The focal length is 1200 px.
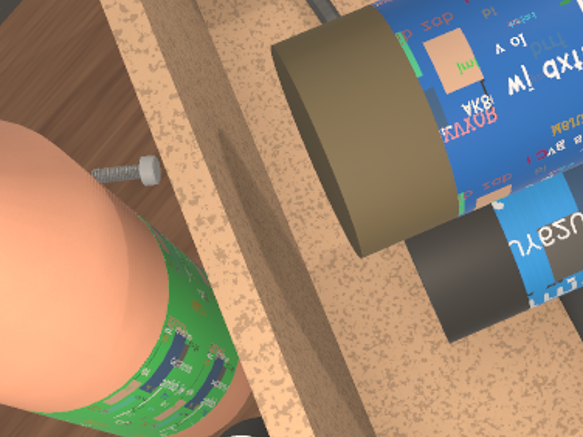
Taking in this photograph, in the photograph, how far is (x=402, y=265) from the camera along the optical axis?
596mm

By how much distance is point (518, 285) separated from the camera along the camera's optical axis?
0.515m

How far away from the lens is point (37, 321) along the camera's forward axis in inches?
14.52

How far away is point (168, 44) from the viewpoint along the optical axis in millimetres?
439

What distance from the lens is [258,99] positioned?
0.635 metres

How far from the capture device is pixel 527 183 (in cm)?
45.0

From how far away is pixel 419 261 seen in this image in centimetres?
50.7

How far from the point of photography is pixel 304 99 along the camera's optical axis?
42.0 centimetres

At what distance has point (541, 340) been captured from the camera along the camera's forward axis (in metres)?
0.573

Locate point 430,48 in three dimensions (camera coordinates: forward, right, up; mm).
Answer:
(421, 49, 60)
